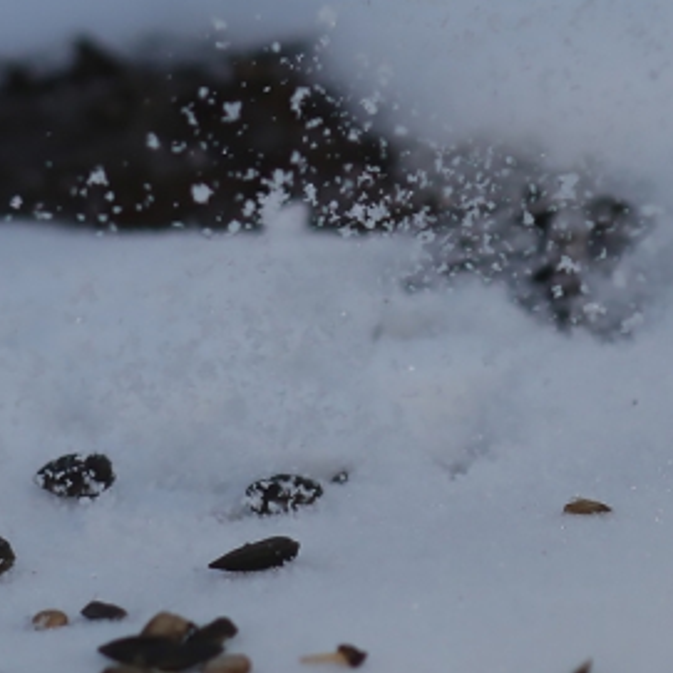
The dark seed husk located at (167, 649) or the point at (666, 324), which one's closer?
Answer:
the dark seed husk located at (167, 649)
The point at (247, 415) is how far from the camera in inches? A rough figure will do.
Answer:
approx. 14 in
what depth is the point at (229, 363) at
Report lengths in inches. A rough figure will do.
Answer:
approx. 14 in
